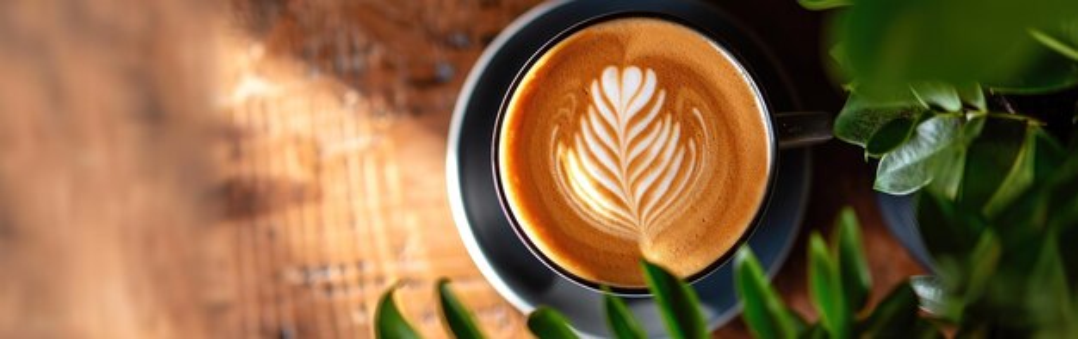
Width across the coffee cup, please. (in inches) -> 4.0in.
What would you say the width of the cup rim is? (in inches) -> 4.0in.
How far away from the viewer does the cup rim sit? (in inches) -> 22.3in.
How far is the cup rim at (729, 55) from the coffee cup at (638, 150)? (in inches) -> 1.9in.
